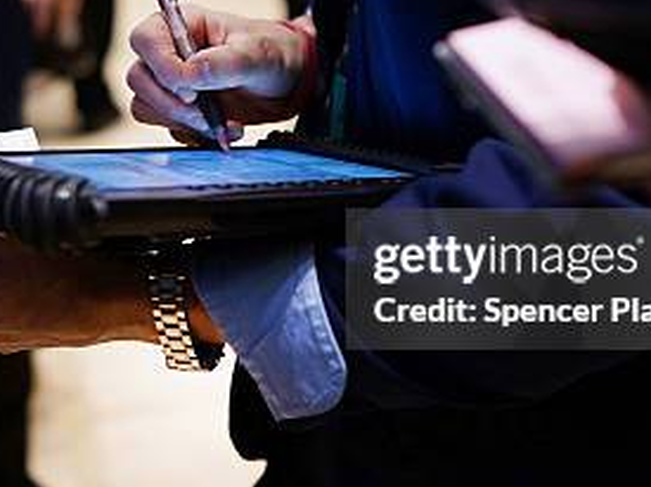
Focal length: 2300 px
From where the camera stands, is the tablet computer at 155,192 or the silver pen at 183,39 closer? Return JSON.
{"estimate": "tablet computer"}
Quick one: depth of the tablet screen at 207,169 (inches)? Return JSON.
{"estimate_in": 45.8}
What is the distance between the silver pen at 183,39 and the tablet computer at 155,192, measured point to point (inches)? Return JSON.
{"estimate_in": 9.5}
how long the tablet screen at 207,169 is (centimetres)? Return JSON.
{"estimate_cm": 19.6}
